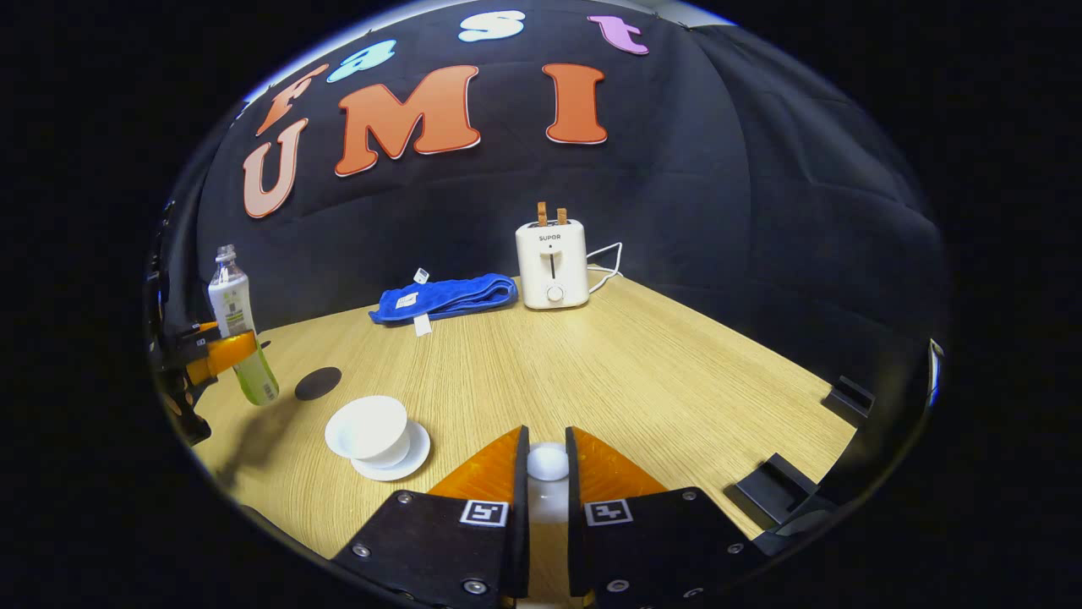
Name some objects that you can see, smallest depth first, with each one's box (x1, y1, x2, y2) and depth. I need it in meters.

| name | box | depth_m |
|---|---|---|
| white cup | [325, 396, 411, 468] | 0.177 |
| white saucer | [350, 420, 431, 481] | 0.203 |
| white toaster | [516, 219, 589, 309] | 0.495 |
| blue towel | [369, 273, 518, 324] | 0.576 |

